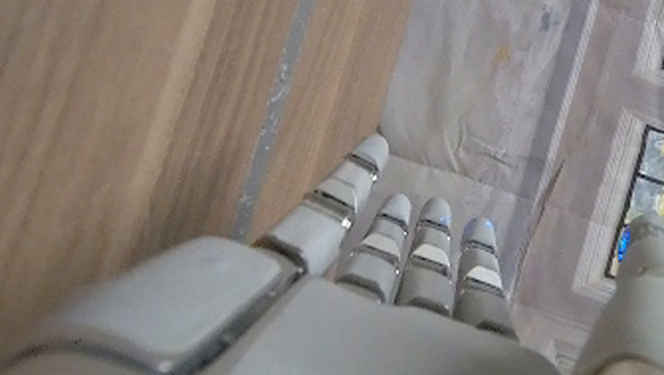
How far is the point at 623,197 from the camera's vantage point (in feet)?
1.372

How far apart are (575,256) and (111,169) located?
1.402ft

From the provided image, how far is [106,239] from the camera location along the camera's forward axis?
17.1 centimetres

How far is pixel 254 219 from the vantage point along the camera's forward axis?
0.273 meters

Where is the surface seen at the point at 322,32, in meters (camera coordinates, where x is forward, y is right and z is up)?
(0.293, -0.003, 0.090)

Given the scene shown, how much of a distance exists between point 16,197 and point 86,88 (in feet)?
0.104

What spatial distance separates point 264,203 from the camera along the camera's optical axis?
27.9 cm

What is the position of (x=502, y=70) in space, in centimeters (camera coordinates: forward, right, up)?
(47.3, 19.2, 12.4)

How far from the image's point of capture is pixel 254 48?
0.225m

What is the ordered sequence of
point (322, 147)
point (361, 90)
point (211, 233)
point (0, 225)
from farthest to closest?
point (361, 90) > point (322, 147) > point (211, 233) > point (0, 225)

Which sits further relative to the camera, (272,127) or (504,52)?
(504,52)

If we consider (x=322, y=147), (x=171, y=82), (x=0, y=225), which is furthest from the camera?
(x=322, y=147)

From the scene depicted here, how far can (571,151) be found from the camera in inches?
17.28

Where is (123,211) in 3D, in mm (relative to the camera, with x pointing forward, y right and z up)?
(175, -67, -8)

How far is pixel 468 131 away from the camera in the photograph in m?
0.478

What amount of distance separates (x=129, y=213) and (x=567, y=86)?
0.440 m

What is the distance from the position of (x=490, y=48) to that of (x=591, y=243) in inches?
9.19

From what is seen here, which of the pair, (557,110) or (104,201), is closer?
(104,201)

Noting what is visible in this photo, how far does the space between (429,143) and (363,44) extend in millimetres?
151

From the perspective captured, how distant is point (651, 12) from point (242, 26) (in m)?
0.462

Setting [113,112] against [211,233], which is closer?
[113,112]

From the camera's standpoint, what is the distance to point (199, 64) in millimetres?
192

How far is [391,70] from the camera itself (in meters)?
0.498
